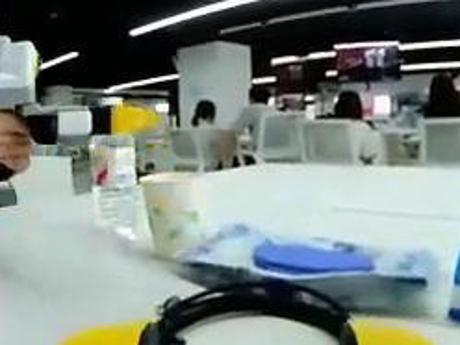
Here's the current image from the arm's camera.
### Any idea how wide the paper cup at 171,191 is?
51 mm.

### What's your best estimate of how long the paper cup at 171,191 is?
84 mm.

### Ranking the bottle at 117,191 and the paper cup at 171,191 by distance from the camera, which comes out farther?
The bottle.

